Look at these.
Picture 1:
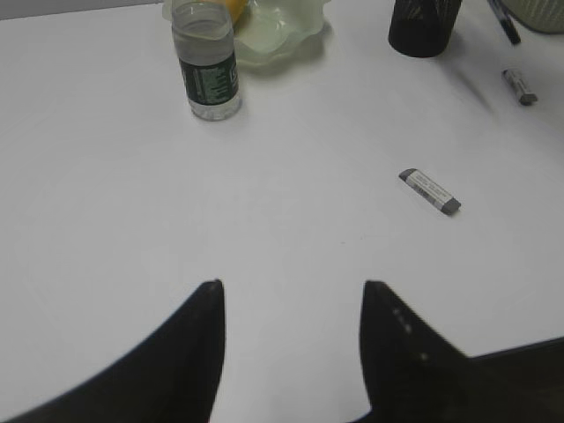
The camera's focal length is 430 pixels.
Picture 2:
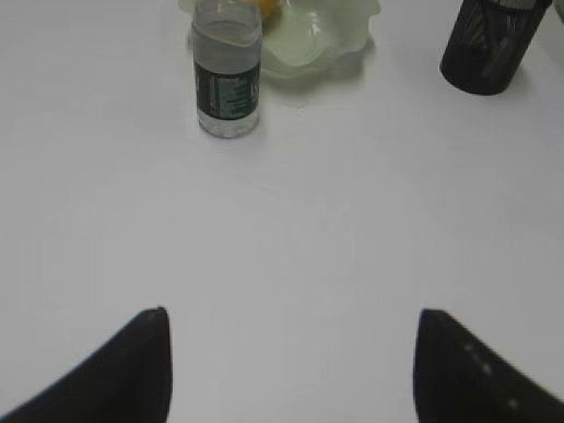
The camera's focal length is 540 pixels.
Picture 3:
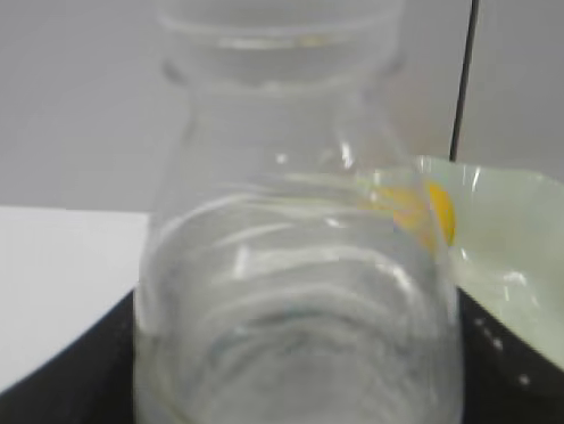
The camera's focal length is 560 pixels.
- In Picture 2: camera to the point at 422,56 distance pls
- 613 mm
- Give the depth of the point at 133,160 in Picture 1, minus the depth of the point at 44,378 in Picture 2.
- 99 mm
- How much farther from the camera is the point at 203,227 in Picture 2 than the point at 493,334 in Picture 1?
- 96 mm
